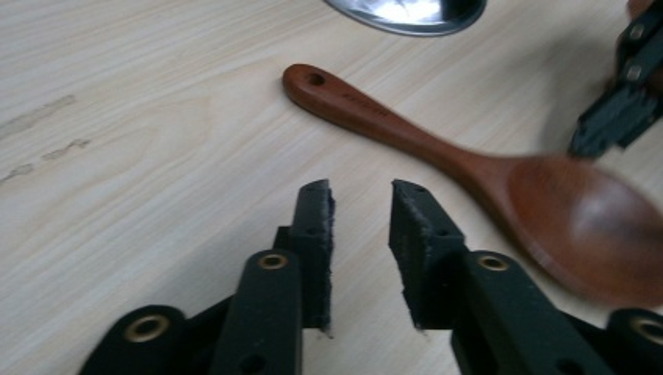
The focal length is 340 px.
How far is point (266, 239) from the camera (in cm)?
14.7
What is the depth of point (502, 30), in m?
0.246
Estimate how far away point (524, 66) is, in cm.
23.1
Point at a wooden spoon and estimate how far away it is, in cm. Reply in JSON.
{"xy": [569, 213], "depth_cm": 16.7}
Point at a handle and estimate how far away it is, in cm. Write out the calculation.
Location: (318, 91)
Edge pixels: (283, 74), (470, 168)
Size in pixels = √((470 − 283)² + (168 − 74)²) = 209 px
Actual size ≈ 10.8 cm
Depth = focal length × actual size ÷ size in pixels = 340 × 10.8 ÷ 209 = 17.6 cm
